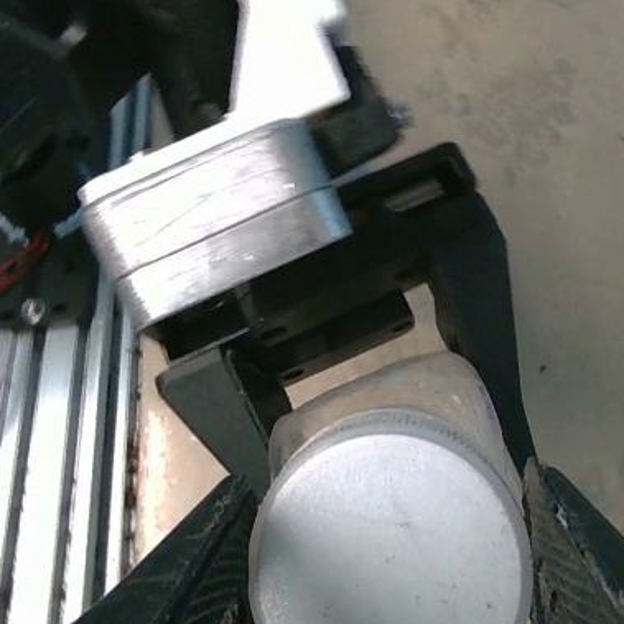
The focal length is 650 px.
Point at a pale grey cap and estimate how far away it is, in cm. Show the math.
Location: (382, 554)
Edge pixels: (257, 516), (522, 516)
Apparent size = 522 - 257 = 265 px
Actual size ≈ 3.1 cm
Distance from the camera = focal length × actual size / apparent size = 650 × 3.1 / 265 = 7.6 cm
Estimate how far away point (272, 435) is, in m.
0.162
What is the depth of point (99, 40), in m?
0.214
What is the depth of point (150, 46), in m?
0.221
